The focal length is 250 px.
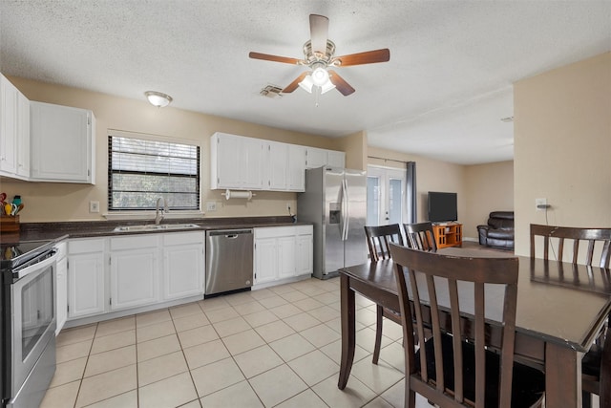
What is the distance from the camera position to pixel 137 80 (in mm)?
2666

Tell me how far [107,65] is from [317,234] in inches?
126

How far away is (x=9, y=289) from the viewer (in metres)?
1.26

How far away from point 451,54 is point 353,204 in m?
2.41

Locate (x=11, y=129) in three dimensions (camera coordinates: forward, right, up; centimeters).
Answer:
(212, -248, 63)

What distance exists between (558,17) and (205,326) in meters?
3.79

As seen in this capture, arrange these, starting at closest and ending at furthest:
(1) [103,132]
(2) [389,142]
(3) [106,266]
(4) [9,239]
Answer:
(4) [9,239] < (3) [106,266] < (1) [103,132] < (2) [389,142]

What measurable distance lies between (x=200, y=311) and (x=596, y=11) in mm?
4168

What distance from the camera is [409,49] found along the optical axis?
212 cm

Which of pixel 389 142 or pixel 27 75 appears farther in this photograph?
pixel 389 142

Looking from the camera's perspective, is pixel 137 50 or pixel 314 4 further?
pixel 137 50

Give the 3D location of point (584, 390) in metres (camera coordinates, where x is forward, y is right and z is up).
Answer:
(1.20, 1.33, -0.89)

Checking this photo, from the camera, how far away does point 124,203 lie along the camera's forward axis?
10.3ft

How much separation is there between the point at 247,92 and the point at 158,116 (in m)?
1.34

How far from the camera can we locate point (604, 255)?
5.39ft

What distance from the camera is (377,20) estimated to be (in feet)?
5.88

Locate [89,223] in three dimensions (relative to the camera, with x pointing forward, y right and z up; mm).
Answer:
(2896, -2499, -221)

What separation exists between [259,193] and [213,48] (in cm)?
231

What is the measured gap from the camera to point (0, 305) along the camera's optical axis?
4.04 ft

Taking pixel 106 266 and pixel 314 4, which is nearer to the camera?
pixel 314 4

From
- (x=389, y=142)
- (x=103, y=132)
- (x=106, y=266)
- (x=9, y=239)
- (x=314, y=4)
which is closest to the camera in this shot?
(x=314, y=4)

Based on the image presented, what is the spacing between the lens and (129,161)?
10.5 feet

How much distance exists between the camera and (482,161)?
746cm
